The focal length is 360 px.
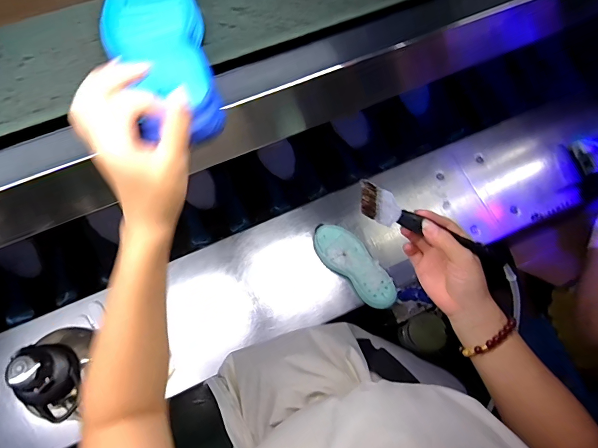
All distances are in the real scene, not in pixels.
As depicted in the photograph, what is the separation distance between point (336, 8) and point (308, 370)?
0.444m

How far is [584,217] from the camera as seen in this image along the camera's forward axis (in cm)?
84.2

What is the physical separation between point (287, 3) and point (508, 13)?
27.34 inches

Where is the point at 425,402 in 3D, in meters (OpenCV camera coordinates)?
(0.104, 0.147, 0.299)

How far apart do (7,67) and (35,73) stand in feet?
0.095

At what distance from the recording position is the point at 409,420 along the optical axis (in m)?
0.270

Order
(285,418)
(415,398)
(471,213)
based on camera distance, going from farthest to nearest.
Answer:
(471,213) > (285,418) > (415,398)

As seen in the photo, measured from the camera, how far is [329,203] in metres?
0.754

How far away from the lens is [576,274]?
803mm

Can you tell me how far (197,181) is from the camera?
774 mm

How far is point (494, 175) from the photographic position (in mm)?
822

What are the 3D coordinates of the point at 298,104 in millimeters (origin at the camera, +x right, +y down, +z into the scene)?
(-2, -253, 772)

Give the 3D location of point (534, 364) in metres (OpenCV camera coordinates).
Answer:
(0.239, 0.143, 0.369)

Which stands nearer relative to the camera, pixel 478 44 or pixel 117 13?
pixel 117 13

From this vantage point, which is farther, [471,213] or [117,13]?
[471,213]

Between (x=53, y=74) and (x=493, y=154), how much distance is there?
0.836 meters

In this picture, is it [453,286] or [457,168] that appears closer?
[453,286]

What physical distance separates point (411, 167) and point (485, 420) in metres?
0.596

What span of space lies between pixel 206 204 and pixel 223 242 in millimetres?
101

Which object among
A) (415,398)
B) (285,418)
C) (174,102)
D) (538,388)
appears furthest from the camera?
(285,418)

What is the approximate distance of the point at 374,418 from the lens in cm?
27.5

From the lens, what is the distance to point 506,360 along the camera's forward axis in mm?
368

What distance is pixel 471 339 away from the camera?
1.260 feet
